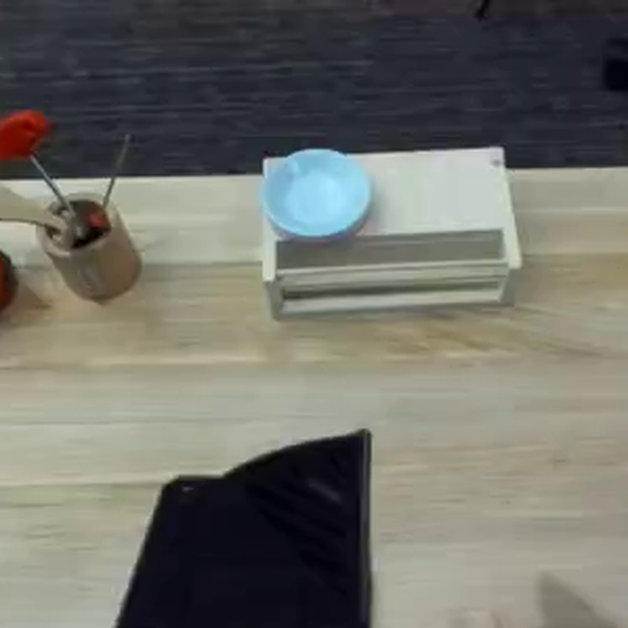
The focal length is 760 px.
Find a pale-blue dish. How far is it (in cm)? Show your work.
Pixel: (318, 185)
Edge pixels: (263, 195), (370, 195)
Apparent size = 370 - 263 = 107 px
Physical size ~ 7.8 cm
Depth = focal length * physical size / apparent size = 760 * 7.8 / 107 = 55.4 cm
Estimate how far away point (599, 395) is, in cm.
55.9
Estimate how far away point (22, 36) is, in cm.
200.4
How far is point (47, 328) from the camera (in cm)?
59.0
